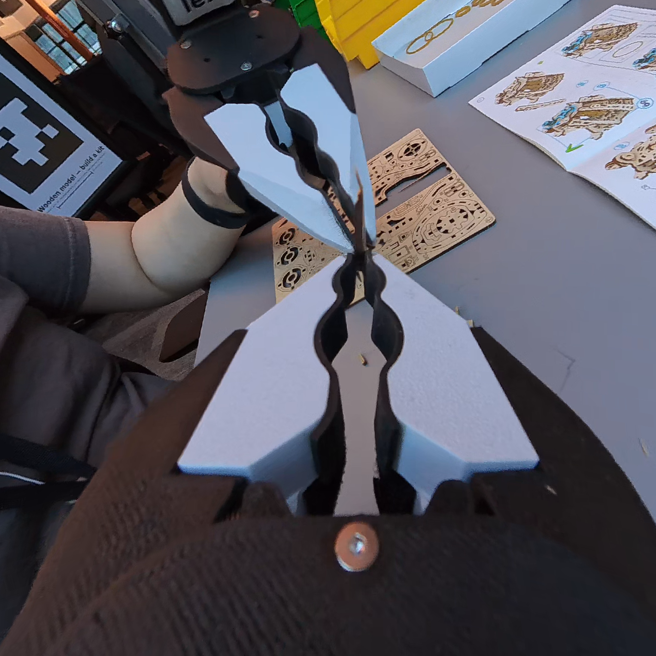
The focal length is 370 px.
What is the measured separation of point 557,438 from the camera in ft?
0.220

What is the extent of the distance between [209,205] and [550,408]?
0.983 feet

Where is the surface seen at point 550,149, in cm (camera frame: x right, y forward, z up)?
(15.2, 22.7, 12.2)

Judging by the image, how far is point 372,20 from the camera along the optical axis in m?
0.451

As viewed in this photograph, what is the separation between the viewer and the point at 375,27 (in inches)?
18.01

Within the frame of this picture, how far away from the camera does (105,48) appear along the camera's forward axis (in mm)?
780

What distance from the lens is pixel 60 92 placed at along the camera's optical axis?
0.737 m

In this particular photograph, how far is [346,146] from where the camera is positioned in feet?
0.518

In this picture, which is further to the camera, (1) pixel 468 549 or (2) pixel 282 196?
(2) pixel 282 196

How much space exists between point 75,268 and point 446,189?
1.185 ft

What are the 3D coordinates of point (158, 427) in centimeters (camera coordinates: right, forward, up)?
(-3.1, 7.7, -1.8)

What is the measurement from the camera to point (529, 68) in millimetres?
293

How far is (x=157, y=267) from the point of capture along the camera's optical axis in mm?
403

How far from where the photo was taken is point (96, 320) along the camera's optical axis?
8.759 ft

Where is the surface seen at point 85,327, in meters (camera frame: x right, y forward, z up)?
(-1.581, 2.653, 0.032)

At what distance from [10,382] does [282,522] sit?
35.6 cm

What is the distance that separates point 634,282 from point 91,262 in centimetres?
45.1

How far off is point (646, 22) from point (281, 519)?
405mm

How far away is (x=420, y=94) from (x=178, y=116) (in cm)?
30.9
